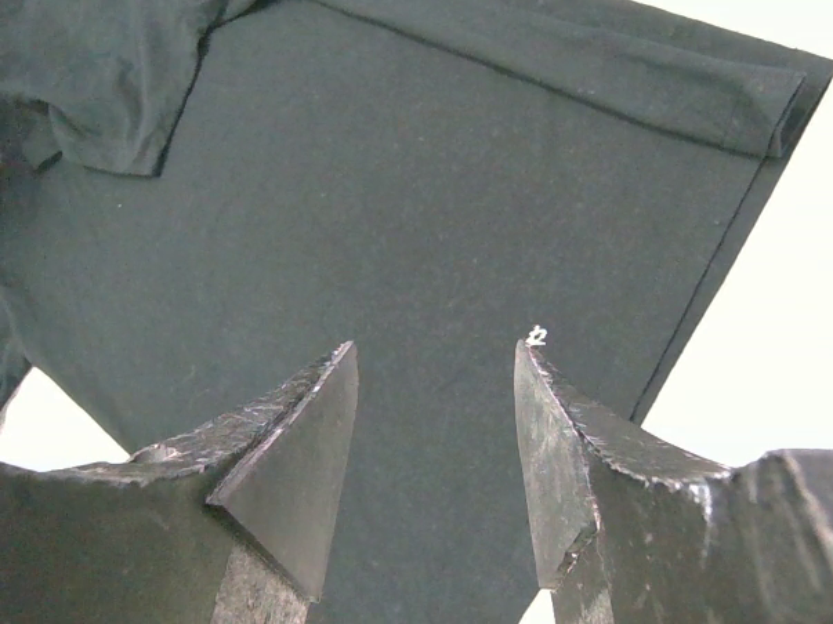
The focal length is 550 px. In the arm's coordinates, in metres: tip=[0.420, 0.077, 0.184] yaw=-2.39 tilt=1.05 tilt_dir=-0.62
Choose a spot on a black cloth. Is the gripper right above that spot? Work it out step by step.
Black cloth: at (431, 160)
Spot straight below the gripper: (540, 362)
Offset right in the picture ≈ -0.067 m
Offset up in the picture ≈ 0.127 m
Picture right, in the arm's axes = (cos(yaw), sin(yaw)) = (cos(-2.39), sin(-2.39)) = (-0.731, -0.683)
Picture up, in the arm's axes = (-sin(yaw), cos(yaw)) = (0.683, -0.731)
Move = offset right · picture right + offset up · picture up = -0.067 · (-0.731, -0.683) + 0.127 · (0.683, -0.731) = (0.136, -0.047) m
Goal = tip + move = (0.420, 0.077) + (0.136, -0.047) = (0.556, 0.030) m
Distance to move = √(0.136² + (-0.047)²) = 0.144 m
Lined up (within 0.02 m)? 0.144 ≥ 0.02, so no
